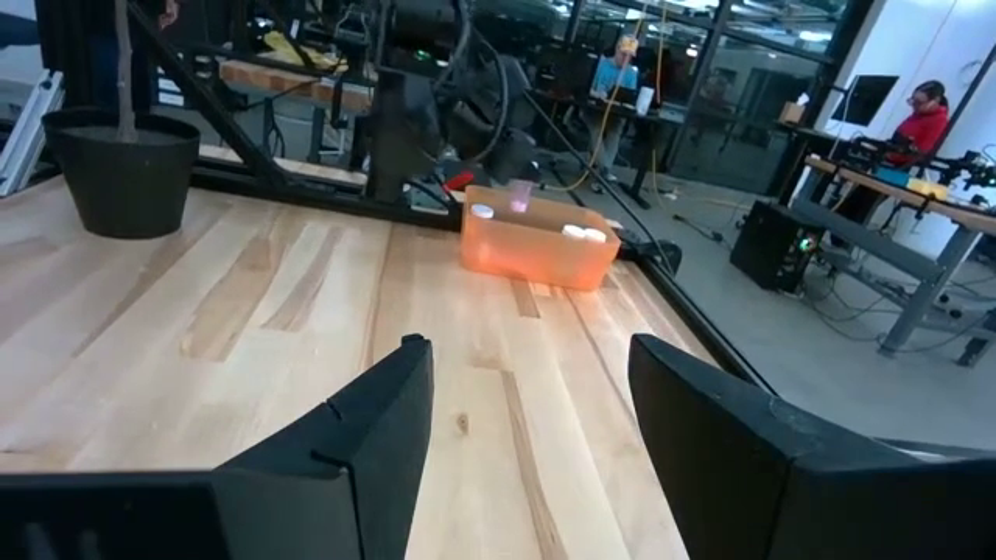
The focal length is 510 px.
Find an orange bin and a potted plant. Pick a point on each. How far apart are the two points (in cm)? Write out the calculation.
Orange bin: at (517, 246), depth ~ 56.8 cm
Potted plant: at (126, 153), depth ~ 42.8 cm
Gap across the image ~ 34.5 cm
Depth gap = 56.8 - 42.8 = 14.0 cm
Total distance = sqrt(gap across the image**2 + depth gap**2) = sqrt(34.5**2 + 14.0**2) = 37.2 cm
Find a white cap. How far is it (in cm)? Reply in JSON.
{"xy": [483, 210], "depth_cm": 57.5}
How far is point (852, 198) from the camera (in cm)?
325.4
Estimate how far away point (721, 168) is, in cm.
486.8
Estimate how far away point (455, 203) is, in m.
0.700
